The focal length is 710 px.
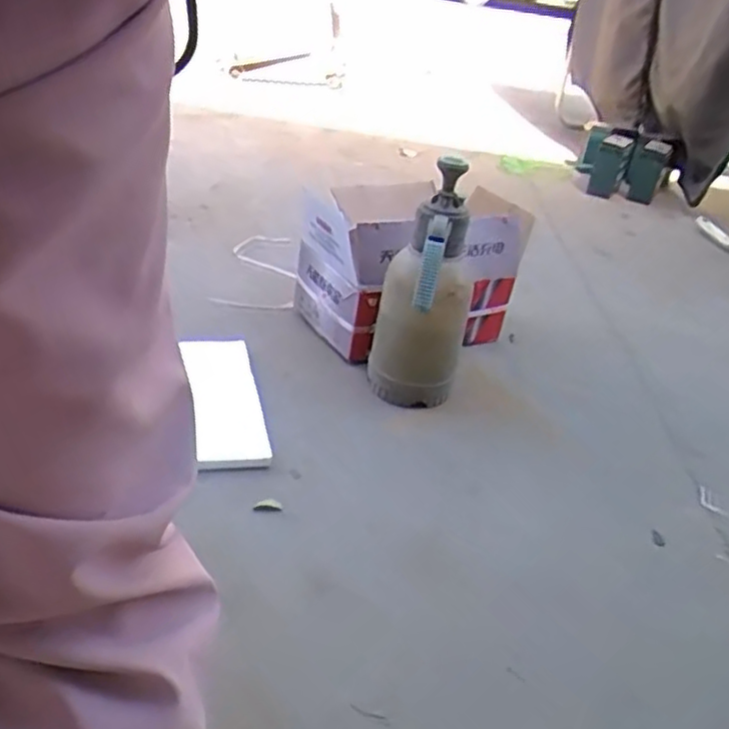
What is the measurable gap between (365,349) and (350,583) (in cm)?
43.2

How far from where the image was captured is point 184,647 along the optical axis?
29.5 centimetres

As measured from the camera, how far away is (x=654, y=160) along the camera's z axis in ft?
8.165

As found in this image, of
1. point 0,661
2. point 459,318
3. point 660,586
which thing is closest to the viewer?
point 0,661

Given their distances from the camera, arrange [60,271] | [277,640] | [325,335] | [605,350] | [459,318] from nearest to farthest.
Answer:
[60,271] < [277,640] < [459,318] < [325,335] < [605,350]

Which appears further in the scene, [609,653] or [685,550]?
[685,550]

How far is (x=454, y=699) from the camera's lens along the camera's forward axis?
627 mm

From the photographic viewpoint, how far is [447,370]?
100.2cm

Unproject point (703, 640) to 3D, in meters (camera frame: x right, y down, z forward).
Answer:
(0.340, 0.277, 0.711)

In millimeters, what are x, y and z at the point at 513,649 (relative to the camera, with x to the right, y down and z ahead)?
(143, 274, 681)

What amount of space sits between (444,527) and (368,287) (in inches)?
15.78

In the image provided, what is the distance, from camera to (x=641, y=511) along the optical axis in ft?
2.928

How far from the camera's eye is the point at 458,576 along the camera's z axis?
74.6cm

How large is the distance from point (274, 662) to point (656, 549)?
1.534 feet

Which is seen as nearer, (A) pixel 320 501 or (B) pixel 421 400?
(A) pixel 320 501

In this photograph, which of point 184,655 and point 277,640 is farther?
point 277,640

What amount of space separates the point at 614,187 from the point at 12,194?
2.528 metres

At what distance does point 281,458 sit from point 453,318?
0.301 m

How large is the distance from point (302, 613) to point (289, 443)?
28.9cm

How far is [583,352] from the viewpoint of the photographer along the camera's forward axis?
1548 mm

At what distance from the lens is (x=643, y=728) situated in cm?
62.7

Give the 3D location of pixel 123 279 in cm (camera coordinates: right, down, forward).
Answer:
(-7.8, -2.8, 23.1)

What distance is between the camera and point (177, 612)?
1.010ft
